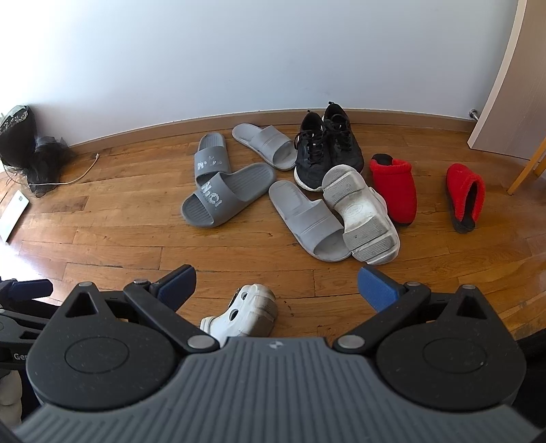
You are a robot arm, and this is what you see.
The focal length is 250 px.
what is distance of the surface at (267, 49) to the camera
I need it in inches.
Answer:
24.2in
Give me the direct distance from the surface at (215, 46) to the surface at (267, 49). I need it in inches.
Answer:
6.0in
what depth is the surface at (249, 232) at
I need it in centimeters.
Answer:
60.6cm
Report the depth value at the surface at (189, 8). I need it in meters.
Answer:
0.498m
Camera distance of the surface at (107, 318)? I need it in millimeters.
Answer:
61mm
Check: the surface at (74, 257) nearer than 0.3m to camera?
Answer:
No
